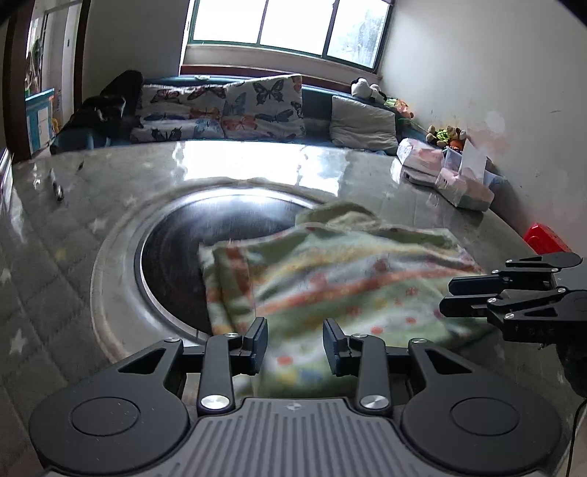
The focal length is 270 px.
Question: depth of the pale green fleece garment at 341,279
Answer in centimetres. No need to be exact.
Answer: 23cm

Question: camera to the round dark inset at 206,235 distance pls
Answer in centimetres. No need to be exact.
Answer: 27cm

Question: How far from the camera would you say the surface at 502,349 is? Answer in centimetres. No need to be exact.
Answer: 22cm

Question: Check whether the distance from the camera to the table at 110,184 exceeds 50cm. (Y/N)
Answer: N

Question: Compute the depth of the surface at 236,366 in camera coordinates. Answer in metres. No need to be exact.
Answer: 0.10m

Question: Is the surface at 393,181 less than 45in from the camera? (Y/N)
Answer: Y

